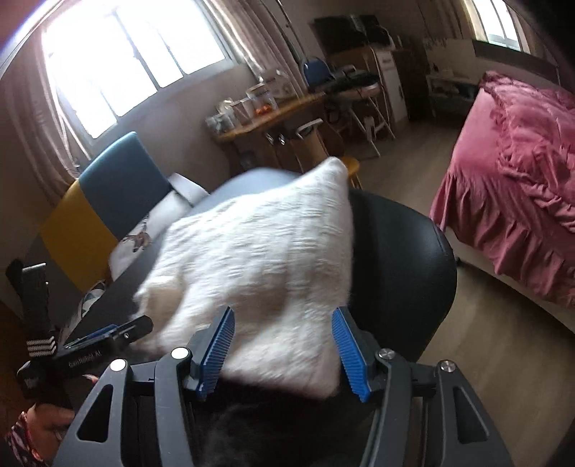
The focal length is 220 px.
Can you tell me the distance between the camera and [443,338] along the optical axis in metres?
0.485

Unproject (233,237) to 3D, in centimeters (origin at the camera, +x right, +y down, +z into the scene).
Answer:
(-4.9, -1.1, 21.1)

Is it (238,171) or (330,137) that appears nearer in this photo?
(330,137)

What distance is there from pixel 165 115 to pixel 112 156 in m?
0.427

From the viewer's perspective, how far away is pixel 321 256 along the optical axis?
16.4 cm

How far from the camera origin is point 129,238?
76.7 centimetres

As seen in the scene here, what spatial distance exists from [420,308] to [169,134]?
4.470ft

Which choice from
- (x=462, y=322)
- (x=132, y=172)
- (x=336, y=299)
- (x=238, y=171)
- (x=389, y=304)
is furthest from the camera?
(x=238, y=171)

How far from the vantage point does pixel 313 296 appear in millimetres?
152

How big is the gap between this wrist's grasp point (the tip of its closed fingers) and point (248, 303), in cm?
3.9

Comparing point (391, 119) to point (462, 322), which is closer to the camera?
point (462, 322)

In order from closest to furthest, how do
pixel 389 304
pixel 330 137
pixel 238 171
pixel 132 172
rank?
pixel 389 304, pixel 132 172, pixel 330 137, pixel 238 171

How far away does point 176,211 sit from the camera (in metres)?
0.775

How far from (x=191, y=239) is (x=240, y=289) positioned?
121 mm

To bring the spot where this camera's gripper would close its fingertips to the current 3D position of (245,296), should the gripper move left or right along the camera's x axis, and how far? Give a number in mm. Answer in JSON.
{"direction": "left", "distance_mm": 28}

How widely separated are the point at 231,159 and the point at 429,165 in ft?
3.978

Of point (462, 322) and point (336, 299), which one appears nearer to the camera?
point (336, 299)

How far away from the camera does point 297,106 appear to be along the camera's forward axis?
87.2 centimetres

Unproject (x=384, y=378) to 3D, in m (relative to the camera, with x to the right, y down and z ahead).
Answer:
(0.036, 0.046, 0.063)

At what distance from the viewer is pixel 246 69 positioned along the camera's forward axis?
108.3 centimetres

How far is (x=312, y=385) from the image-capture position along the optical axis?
0.375 feet

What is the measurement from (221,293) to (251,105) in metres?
1.099

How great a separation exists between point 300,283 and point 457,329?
25.42 inches

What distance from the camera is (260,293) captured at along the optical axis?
159 mm

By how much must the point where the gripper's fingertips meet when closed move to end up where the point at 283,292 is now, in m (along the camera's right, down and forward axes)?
(-0.001, -0.005, 0.028)

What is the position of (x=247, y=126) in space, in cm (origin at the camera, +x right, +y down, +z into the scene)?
(-16.5, -56.3, 90.2)

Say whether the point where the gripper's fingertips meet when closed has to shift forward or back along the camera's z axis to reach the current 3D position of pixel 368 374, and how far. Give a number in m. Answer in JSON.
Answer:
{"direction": "back", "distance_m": 0.065}
